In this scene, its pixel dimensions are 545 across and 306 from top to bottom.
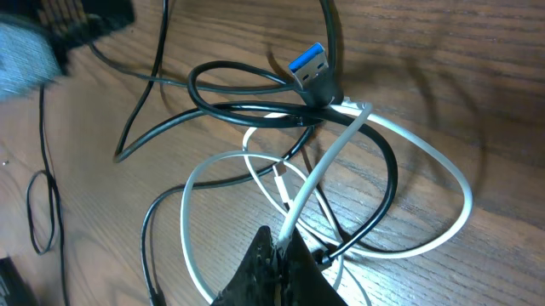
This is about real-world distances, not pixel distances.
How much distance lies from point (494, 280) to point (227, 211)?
168mm

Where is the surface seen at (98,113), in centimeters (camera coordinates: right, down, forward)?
(-21.1, -4.7, 33.8)

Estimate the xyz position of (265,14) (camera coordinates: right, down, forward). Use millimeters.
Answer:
(-3, -101, 203)

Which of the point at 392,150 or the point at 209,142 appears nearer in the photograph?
the point at 392,150

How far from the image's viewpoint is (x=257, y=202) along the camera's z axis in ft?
0.676

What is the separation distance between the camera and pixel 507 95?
128 mm

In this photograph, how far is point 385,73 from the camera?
157 millimetres

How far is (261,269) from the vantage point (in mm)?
64

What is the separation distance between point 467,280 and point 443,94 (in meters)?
0.094

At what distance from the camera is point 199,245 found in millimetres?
240

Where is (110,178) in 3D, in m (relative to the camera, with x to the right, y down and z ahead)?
(-0.187, 0.032, 0.322)

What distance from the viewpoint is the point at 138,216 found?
290 mm

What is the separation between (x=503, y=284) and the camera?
12.8cm

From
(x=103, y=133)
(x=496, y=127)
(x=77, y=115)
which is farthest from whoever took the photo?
(x=77, y=115)

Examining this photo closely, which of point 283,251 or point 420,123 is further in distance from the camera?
point 420,123

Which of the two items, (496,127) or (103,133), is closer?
(496,127)

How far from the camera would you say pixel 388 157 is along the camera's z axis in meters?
0.141

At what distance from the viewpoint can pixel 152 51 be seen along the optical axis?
27.8 cm

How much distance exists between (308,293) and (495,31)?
0.152 meters

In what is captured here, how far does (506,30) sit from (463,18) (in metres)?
0.019

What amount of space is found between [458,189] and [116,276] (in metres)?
0.347

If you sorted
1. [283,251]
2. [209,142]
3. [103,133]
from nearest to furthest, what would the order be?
1. [283,251]
2. [209,142]
3. [103,133]

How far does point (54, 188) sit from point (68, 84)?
0.158m
